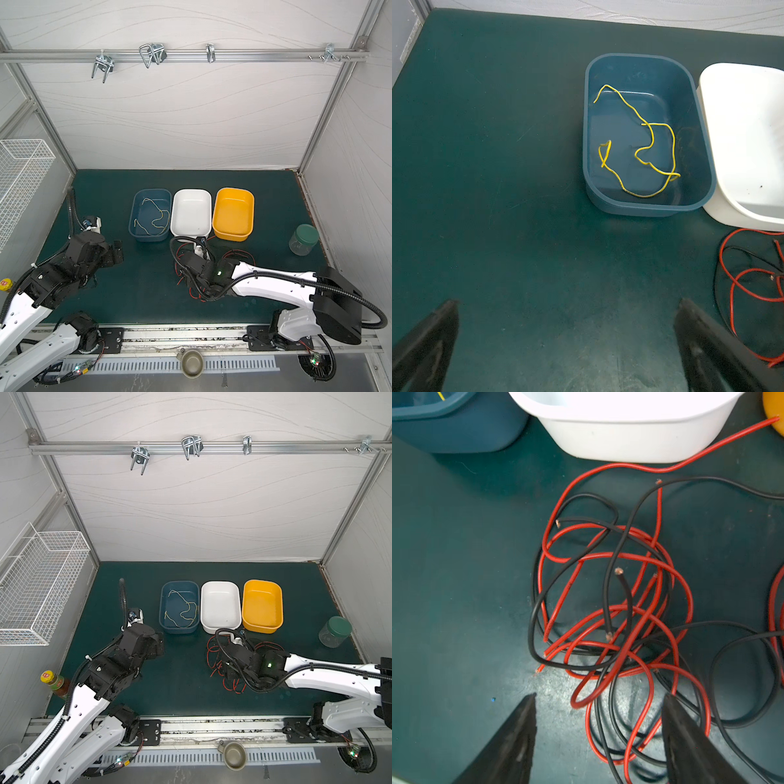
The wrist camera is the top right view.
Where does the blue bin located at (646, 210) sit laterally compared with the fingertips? 3.9 inches to the right.
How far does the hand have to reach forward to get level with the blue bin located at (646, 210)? ~6.4 inches.
